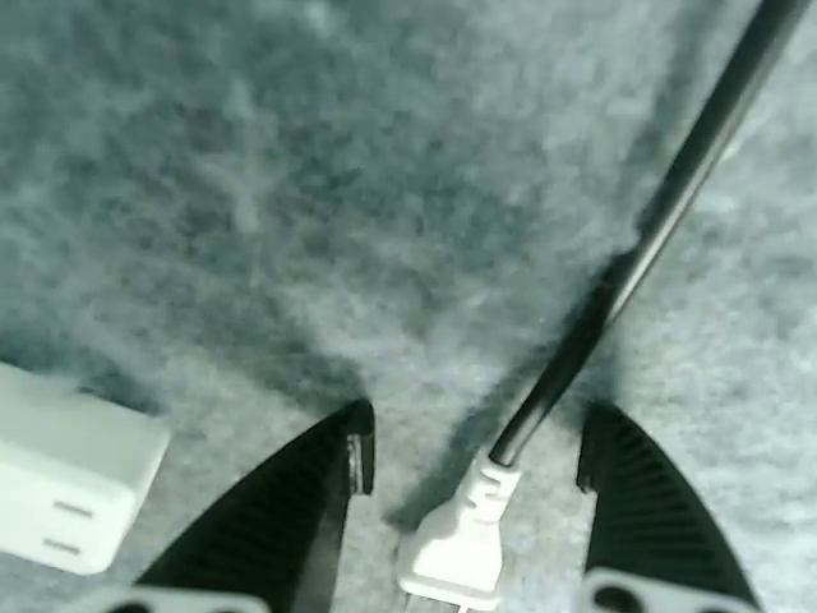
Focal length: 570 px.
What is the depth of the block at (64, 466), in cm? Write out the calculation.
Actual size ≈ 3.5 cm
Endpoints: (36, 561), (87, 393)
Apparent size = √((87 - 36)² + (561 - 393)²) = 176 px
Distance = focal length · actual size / apparent size = 570 · 3.5 / 176 = 11.3 cm
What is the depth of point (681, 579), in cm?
7.8
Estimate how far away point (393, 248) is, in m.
0.10
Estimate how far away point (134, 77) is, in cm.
8.4
